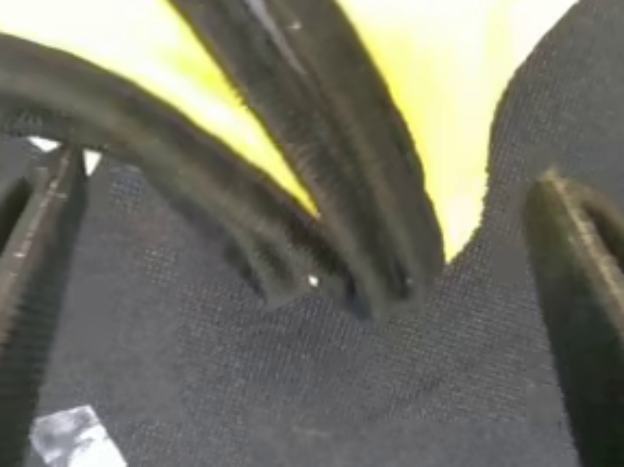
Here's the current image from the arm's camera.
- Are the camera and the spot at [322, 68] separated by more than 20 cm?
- No.
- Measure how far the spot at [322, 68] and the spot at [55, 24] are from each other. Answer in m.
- Roughly 0.040 m.
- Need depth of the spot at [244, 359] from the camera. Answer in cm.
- Roughly 19.5 cm.
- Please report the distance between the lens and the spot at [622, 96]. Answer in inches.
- Roughly 8.3 in.
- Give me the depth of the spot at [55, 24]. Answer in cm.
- Roughly 10.0 cm.
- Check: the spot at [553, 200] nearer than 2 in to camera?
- No.
